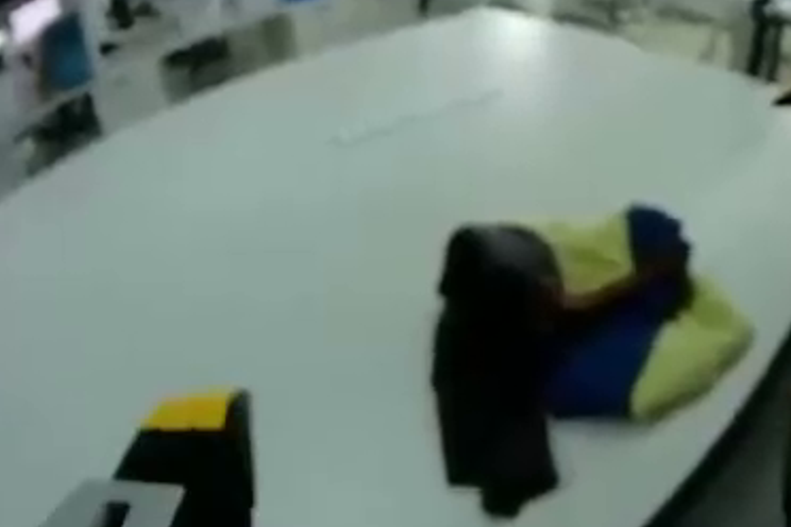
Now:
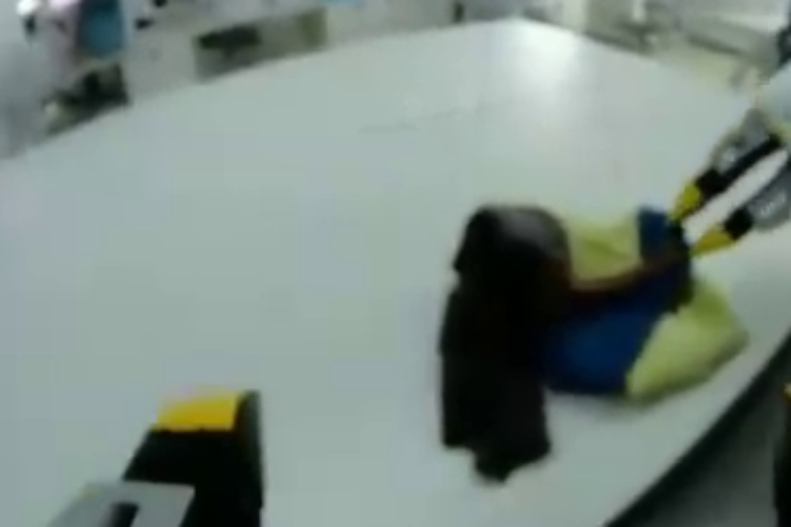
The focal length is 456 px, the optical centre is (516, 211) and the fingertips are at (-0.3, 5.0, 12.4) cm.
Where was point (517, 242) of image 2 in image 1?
[502, 266]
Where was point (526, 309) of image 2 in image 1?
[519, 332]
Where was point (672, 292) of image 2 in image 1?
[671, 297]
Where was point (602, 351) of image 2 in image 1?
[602, 368]
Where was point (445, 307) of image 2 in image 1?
[434, 337]
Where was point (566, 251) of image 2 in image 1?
[554, 269]
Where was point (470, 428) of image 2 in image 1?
[473, 464]
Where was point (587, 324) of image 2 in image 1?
[585, 339]
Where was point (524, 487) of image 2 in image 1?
[534, 520]
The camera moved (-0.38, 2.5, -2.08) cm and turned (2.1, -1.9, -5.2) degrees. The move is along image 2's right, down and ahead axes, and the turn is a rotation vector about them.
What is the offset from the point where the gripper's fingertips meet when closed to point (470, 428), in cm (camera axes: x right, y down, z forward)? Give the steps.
Match in image 1: (473, 464)
Lens distortion: too large to triangulate
Depth ≈ 26.2 cm
Right of the camera ≈ -2.8 cm
Down from the camera ≈ 13.6 cm
Offset = (right, down, depth) - fingertips = (-2.8, 13.6, 26.2) - (-0.3, 5.0, 12.4) = (-2.5, 8.6, 13.8) cm
Would the fingertips close on that exact spot? no
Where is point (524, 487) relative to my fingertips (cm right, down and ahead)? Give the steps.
Match in image 1: (534, 520)
Lens distortion: too large to triangulate
Depth ≈ 23.9 cm
Right of the camera ≈ 0.5 cm
Down from the camera ≈ 16.8 cm
Offset = (right, down, depth) - fingertips = (0.5, 16.8, 23.9) - (-0.3, 5.0, 12.4) = (0.8, 11.8, 11.5) cm
Would the fingertips close on that exact spot? no
